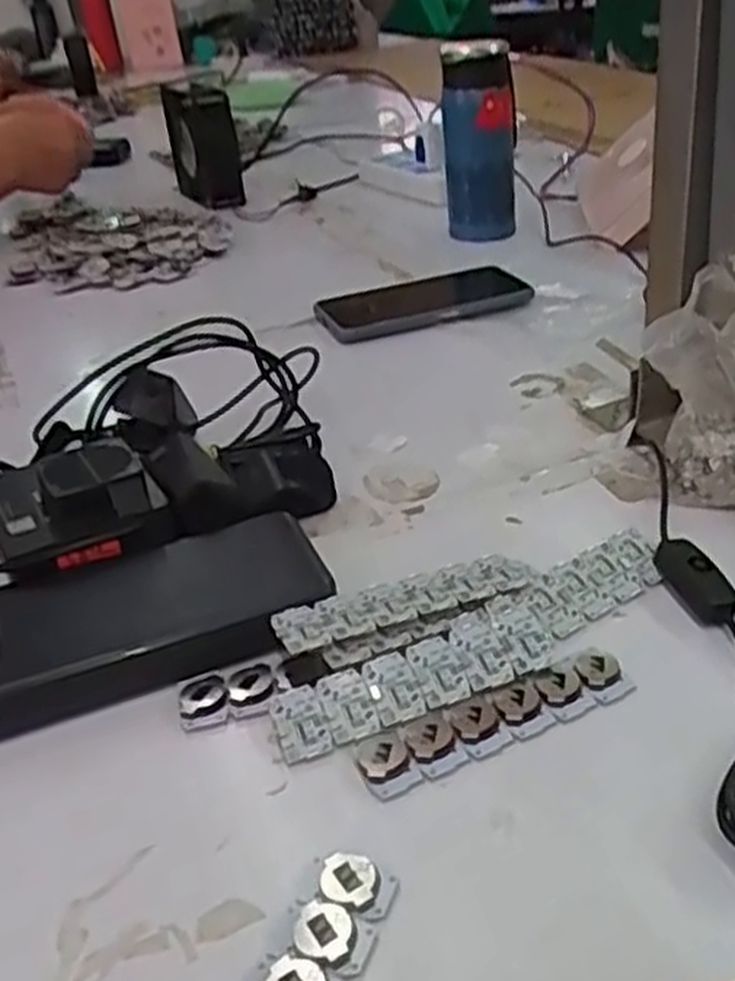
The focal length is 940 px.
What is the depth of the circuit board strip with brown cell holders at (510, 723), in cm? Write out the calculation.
Edges: (360, 776), (621, 666)
True span ≈ 10.4 cm
Span in the image = √((621 - 360)² + (776 - 666)²) = 283 px
Depth = focal length × true span / span in the image = 940 × 10.4 / 283 = 34.5 cm
